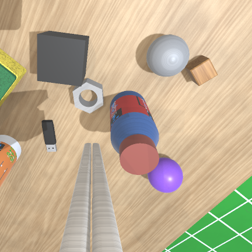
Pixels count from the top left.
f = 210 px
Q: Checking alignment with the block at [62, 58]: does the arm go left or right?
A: For the block at [62, 58], it's left.
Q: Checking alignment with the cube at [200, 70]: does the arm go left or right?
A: For the cube at [200, 70], it's right.
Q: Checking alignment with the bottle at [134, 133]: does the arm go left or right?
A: For the bottle at [134, 133], it's right.
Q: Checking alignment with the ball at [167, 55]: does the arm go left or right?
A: For the ball at [167, 55], it's right.
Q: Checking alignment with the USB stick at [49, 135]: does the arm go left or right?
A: For the USB stick at [49, 135], it's left.
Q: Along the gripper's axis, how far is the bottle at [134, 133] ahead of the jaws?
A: Close to 1.7 inches.
